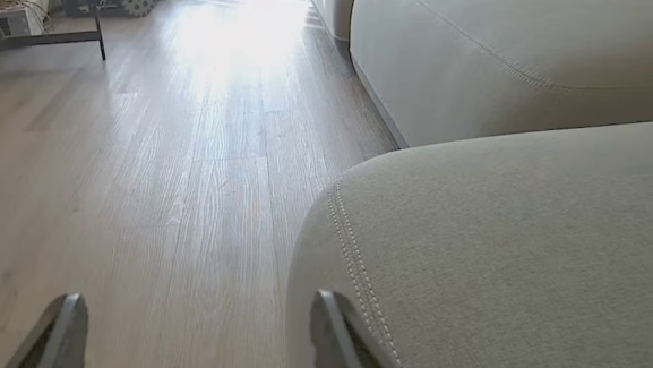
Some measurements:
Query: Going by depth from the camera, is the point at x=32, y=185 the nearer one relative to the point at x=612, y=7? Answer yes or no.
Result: No.
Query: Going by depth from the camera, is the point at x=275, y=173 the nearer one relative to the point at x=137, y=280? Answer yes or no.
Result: No.
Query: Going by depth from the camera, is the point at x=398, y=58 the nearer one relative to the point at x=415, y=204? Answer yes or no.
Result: No.
